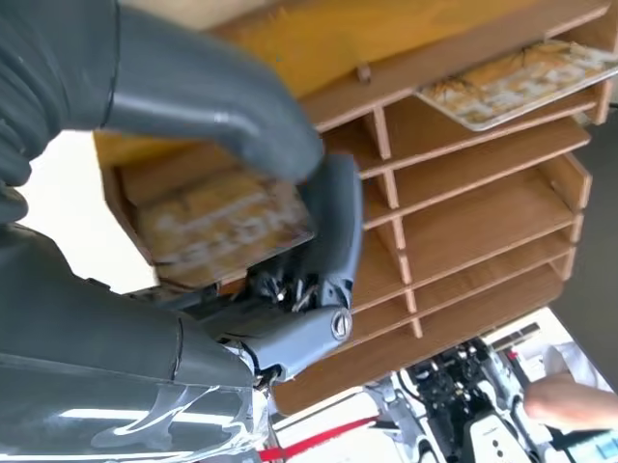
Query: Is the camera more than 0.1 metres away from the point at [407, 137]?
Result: Yep
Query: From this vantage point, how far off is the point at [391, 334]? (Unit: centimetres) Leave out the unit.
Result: 27.0
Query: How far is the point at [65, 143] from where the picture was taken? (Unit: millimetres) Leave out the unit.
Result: 206
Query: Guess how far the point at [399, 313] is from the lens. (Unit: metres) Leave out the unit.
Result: 0.250
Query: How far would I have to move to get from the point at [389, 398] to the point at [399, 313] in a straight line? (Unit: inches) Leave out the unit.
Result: 76.4
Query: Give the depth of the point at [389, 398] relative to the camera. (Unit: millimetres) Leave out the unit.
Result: 2001
